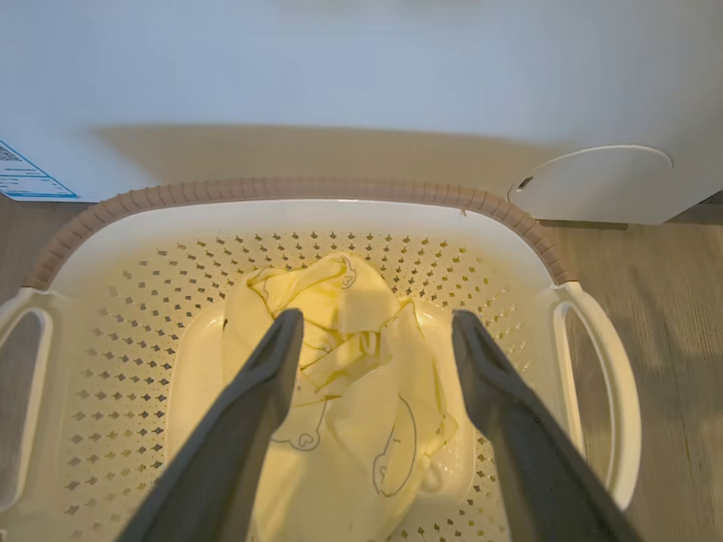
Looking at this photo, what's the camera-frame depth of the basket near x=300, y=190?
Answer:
234mm
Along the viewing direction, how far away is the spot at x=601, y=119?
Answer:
208mm
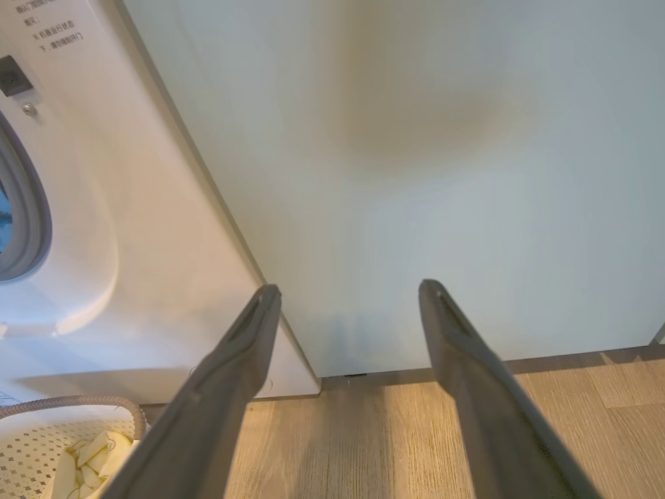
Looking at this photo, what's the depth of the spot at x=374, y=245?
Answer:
286mm
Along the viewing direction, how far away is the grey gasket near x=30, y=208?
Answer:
296mm
